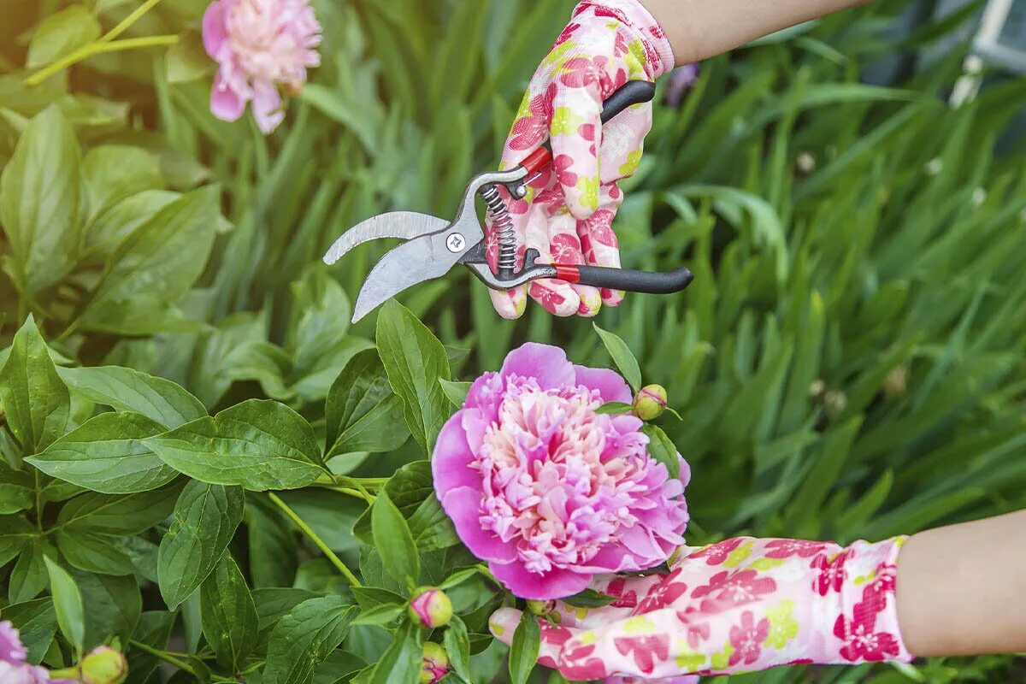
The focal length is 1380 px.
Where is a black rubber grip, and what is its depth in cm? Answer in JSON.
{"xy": [636, 279], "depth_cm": 88.0}
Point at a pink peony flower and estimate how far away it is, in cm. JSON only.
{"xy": [555, 477], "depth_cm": 67.9}
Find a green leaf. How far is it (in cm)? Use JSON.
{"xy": [244, 448], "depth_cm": 70.6}
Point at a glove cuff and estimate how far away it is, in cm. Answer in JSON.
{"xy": [868, 602], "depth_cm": 74.7}
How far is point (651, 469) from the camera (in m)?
0.698
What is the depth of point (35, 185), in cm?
86.1
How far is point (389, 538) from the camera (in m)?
0.634
